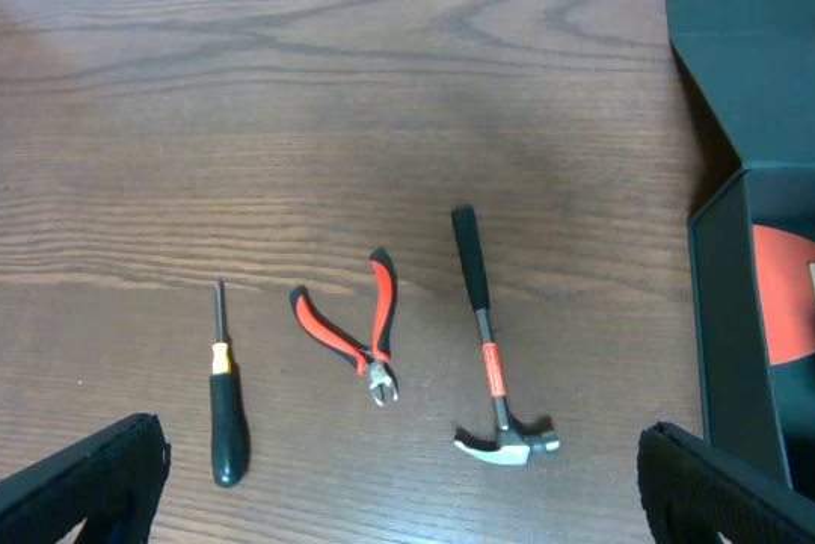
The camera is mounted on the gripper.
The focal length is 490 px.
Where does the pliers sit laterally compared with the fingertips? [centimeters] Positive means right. -2.5
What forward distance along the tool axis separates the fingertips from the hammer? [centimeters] 16.2
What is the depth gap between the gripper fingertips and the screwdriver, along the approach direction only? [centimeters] 18.7
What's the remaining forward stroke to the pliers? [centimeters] 21.5
